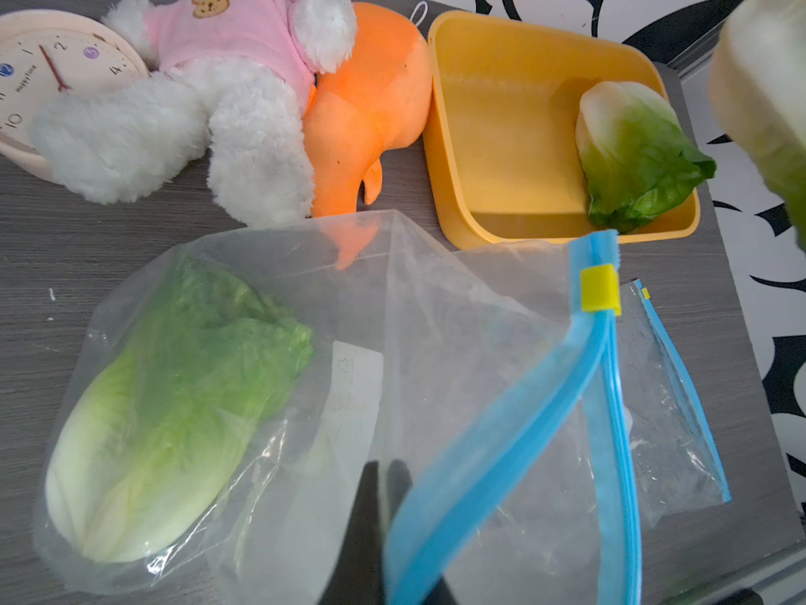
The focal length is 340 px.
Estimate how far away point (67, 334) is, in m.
0.258
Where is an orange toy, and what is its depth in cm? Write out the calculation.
Location: (364, 118)
Opposite edges: (312, 98), (417, 137)
Size in the image = √((417 - 312)² + (137 - 98)²) = 112 px
Physical size ≈ 10.6 cm
Distance = focal length × physical size / size in the image = 340 × 10.6 / 112 = 32.2 cm
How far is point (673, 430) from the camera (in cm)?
42.0
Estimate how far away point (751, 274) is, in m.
0.565
